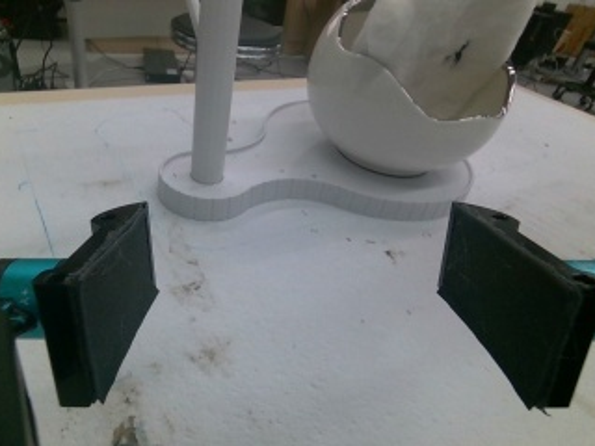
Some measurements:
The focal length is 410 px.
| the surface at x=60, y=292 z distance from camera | 0.063 metres |
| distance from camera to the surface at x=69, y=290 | 0.063 metres |
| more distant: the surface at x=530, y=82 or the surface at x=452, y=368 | the surface at x=530, y=82 |
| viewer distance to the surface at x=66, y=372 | 0.068 metres |
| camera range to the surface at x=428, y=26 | 0.224 metres |
